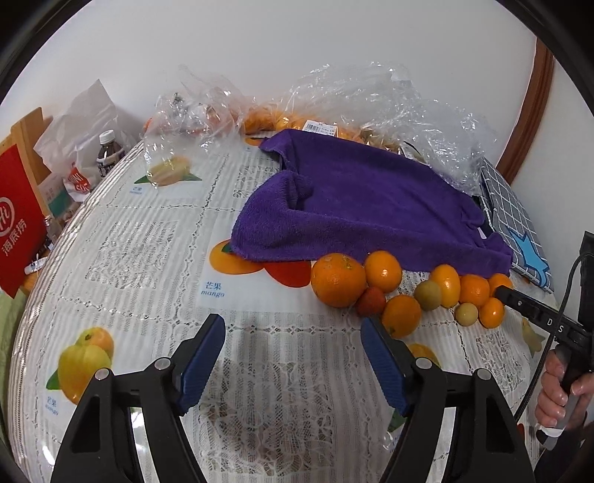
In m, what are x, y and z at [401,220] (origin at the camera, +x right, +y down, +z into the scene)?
(0.133, -0.045, 0.256)

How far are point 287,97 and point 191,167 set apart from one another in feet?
0.789

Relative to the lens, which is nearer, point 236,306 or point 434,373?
point 434,373

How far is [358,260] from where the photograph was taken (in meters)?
0.197

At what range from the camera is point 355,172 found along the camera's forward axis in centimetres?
31.8

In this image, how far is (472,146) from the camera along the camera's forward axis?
0.302 meters

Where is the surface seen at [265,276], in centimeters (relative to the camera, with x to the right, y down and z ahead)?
(-2.2, 1.5, 17.5)

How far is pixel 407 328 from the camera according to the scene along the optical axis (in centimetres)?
14.7

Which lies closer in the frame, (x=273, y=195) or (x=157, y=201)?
(x=273, y=195)

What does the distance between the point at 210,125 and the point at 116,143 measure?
0.684ft

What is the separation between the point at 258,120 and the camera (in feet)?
1.170

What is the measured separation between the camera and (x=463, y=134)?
0.985ft

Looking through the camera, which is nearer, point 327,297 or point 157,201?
point 327,297

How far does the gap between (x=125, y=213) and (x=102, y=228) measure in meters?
0.031

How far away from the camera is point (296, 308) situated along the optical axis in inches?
6.41

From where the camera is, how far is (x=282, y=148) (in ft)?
0.816

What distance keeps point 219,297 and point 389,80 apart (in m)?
0.520
